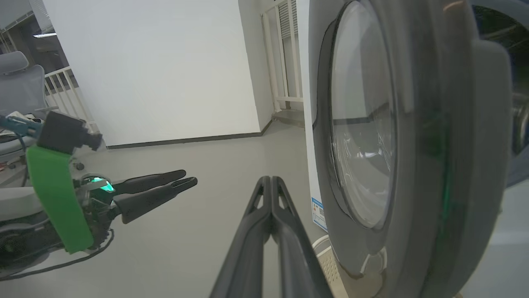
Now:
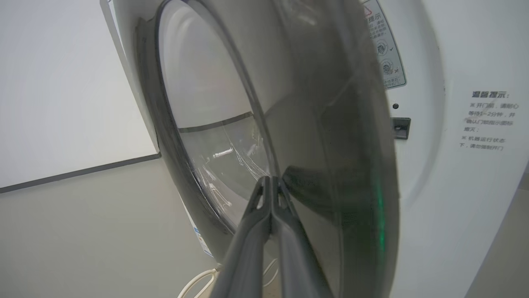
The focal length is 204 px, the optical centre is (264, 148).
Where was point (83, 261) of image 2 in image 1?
[226, 199]
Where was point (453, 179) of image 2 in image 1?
out of view
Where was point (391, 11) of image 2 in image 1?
out of view
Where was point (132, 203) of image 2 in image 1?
[256, 164]
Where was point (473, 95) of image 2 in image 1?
out of view
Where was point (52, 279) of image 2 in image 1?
[206, 206]
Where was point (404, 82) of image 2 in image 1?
out of view
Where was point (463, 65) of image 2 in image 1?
out of view
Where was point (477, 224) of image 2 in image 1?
out of view
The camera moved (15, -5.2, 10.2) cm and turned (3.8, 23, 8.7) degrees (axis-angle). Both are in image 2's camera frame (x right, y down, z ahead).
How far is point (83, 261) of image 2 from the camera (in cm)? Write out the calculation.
Same point in image 1: (226, 199)
Lens distortion: too large to triangulate
Depth ≈ 66.5 cm
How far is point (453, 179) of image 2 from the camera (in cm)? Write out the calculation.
Same point in image 1: out of view, so can't triangulate
Depth ≈ 14.9 cm
